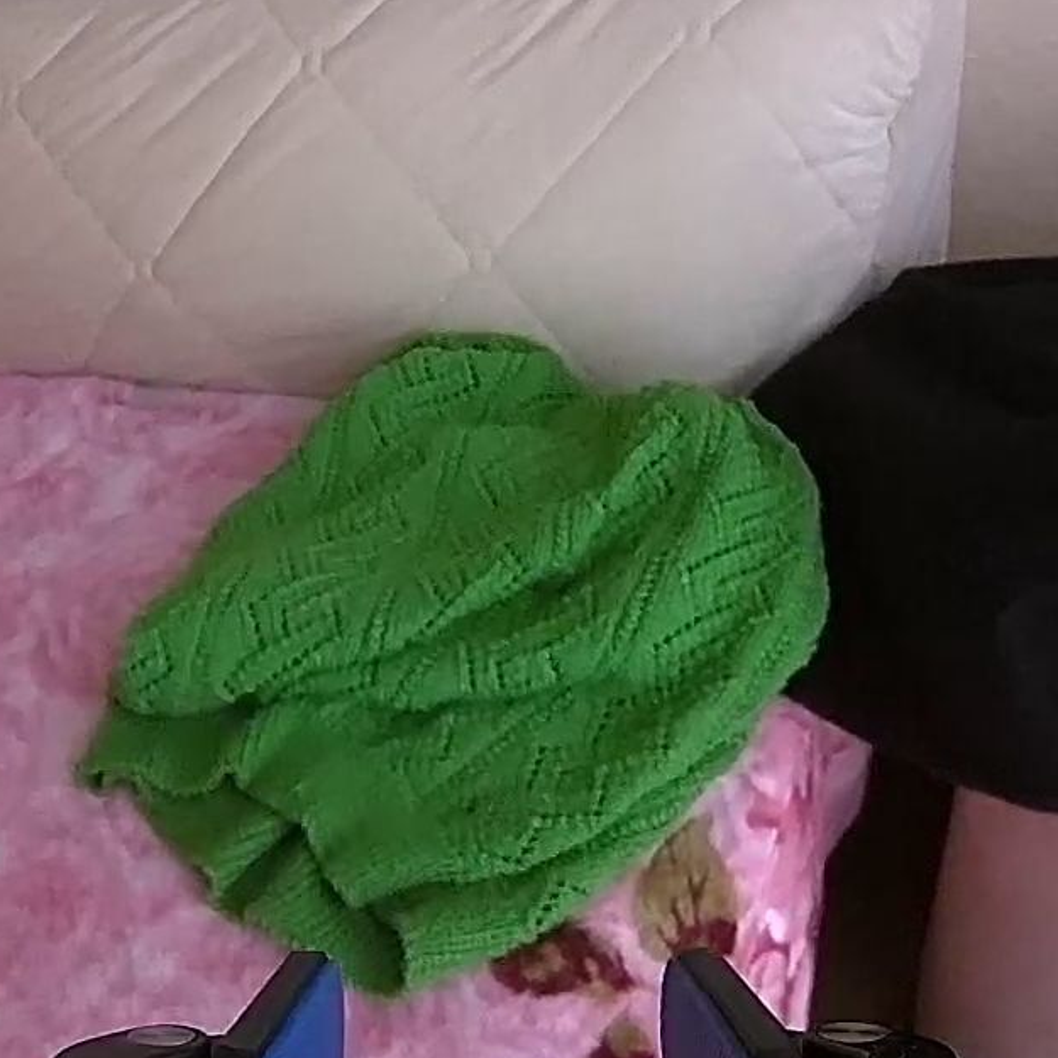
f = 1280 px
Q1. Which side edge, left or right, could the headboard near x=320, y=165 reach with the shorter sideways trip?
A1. Left.

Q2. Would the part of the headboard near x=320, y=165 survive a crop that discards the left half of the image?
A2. No.

